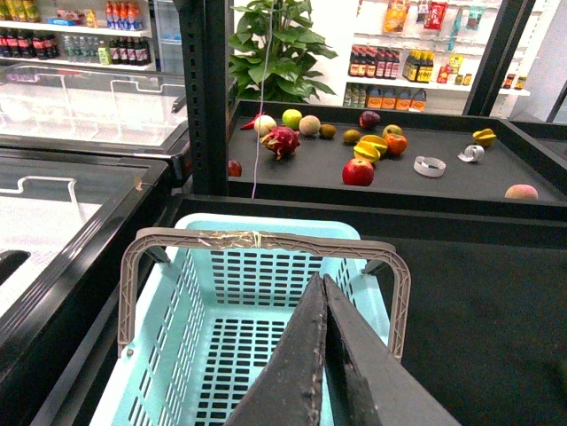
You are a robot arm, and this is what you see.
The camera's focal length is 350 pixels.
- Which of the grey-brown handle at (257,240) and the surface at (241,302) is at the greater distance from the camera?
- The surface at (241,302).
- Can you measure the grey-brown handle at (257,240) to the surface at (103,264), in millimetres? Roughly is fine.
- 338 mm.
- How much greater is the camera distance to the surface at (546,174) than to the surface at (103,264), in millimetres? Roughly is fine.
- 738 mm.
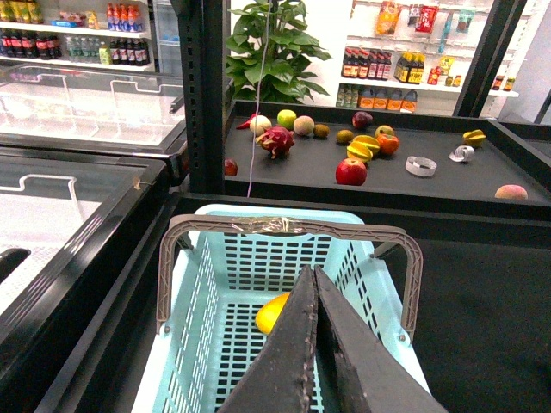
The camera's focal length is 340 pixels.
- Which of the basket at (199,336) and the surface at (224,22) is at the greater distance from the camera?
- The surface at (224,22).
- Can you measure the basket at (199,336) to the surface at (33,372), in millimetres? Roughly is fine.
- 202 mm.
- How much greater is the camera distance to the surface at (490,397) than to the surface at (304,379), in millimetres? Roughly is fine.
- 488 mm.
